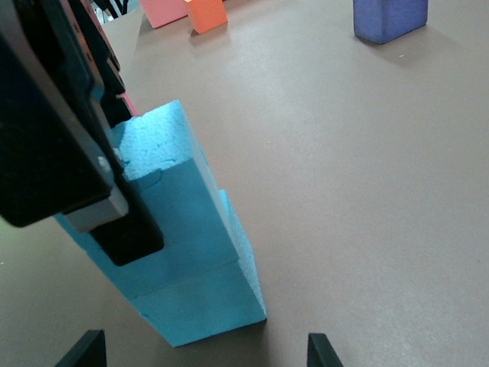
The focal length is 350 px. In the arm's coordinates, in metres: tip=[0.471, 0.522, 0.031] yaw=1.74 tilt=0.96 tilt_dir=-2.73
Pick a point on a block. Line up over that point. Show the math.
Block: at (381, 21)
Going straight down, the gripper lands at: (209, 339)
Offset right in the image ~ 0.187 m
Offset up in the image ~ 0.343 m
Image right, in the arm's axes = (cos(yaw), sin(yaw)) = (cos(1.74), sin(1.74)) = (-0.168, 0.986)
Image up, in the arm's axes = (-sin(yaw), cos(yaw)) = (-0.986, -0.168)
Move = offset right * image right + offset up * image up = 0.187 * (-0.168, 0.986) + 0.343 * (-0.986, -0.168) = (-0.370, 0.127) m
Target = tip + move = (0.471, 0.522) + (-0.370, 0.127) = (0.101, 0.649) m
Distance to move = sqrt((-0.370)**2 + 0.127**2) = 0.391 m
Lined up to begin with (within 0.02 m)? 0.391 >= 0.02, so no
